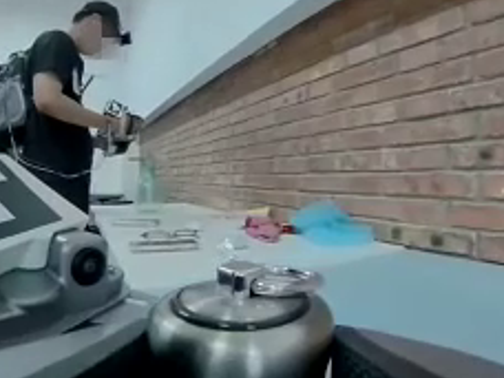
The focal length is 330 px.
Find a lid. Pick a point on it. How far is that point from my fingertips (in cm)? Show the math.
Where the fingertips would meet: at (221, 336), depth: about 10.7 cm
Lid: at (250, 295), depth: about 8.7 cm
Forward = object depth - fingertip depth = 8.7 - 10.7 = -2.0 cm
Right of the fingertips: about 0.9 cm
Down from the fingertips: about -2.2 cm
Total distance = sqrt(forward^2 + right^2 + down^2) = sqrt((-2.0)^2 + 0.9^2 + (-2.2)^2) = 3.1 cm
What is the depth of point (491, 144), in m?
0.528
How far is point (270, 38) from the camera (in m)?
1.106
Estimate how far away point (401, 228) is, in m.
0.713
